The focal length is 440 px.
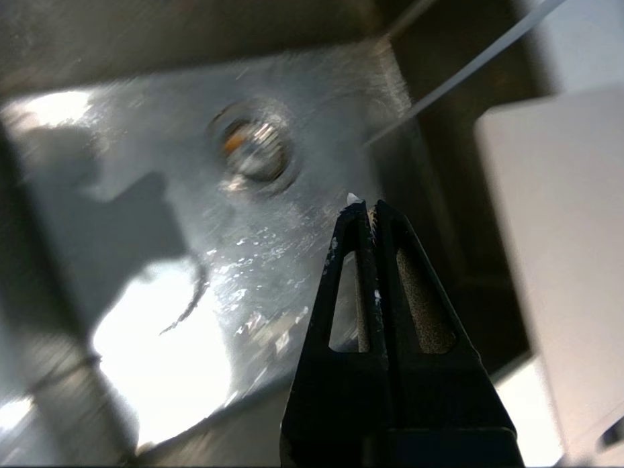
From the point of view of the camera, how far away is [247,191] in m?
0.543

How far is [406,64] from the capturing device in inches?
21.92

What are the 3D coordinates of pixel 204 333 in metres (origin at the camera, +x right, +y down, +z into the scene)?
(-0.122, 0.113, 0.501)

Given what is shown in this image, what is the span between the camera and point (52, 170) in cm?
46.0

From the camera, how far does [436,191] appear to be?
22.87 inches

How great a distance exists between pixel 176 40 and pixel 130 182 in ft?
0.525

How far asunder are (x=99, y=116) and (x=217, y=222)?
0.553 feet

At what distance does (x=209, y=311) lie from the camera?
0.509 meters

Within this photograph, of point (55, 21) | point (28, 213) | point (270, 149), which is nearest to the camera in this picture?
point (55, 21)

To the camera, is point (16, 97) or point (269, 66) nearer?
point (16, 97)

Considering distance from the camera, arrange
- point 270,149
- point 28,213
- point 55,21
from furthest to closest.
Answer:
point 270,149 > point 28,213 > point 55,21

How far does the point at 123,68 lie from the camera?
1.433 feet

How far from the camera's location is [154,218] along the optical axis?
49.9 cm

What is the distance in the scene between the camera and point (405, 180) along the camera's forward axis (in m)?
0.590

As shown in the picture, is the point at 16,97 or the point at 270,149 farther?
the point at 270,149

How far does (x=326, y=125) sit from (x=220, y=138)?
0.141m

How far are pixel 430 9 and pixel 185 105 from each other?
30.6 centimetres

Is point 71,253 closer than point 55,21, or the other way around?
point 55,21

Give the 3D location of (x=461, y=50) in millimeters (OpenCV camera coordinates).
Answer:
(170, -210, 490)

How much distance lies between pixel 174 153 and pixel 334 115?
21.2cm

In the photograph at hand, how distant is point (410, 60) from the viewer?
549 mm

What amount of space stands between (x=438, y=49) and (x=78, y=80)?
1.281ft

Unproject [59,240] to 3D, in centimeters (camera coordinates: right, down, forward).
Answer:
(-25.8, 0.6, 45.7)
